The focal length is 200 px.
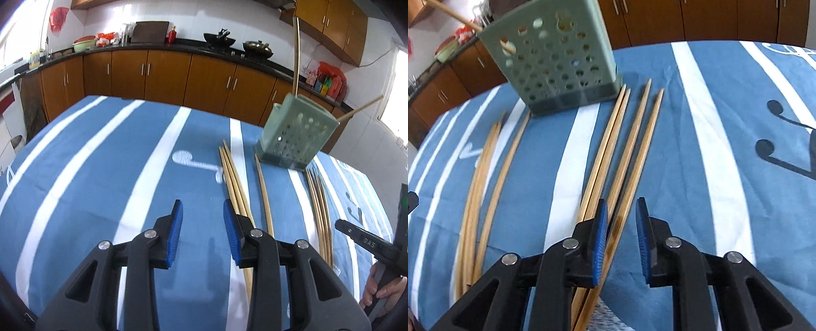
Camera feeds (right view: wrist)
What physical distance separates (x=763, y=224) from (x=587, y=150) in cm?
17.1

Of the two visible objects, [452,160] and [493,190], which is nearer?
[493,190]

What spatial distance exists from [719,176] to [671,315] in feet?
0.36

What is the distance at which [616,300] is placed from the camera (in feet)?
0.38

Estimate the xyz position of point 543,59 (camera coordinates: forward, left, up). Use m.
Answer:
(0.190, 0.077, 0.114)

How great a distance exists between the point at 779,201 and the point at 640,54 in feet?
0.94

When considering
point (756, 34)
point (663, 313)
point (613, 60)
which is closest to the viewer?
point (663, 313)

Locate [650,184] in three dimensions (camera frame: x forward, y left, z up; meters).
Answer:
(0.161, -0.031, -0.015)

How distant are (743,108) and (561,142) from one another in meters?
0.20

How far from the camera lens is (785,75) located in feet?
0.61

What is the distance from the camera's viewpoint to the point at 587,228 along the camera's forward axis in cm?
9.2

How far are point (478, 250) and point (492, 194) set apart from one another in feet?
0.23

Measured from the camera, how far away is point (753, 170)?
13.7 cm

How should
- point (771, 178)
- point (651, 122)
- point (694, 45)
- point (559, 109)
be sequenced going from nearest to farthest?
point (771, 178), point (651, 122), point (559, 109), point (694, 45)

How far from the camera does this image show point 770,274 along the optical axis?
9.1 cm

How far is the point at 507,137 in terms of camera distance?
0.26 meters

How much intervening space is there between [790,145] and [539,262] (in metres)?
0.22

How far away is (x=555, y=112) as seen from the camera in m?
0.26

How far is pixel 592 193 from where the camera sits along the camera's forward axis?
0.17m

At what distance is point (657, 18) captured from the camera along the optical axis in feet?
3.35

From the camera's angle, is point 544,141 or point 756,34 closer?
point 544,141

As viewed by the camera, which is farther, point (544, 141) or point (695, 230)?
point (544, 141)

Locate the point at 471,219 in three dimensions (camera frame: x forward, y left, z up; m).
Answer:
(0.185, 0.162, -0.064)
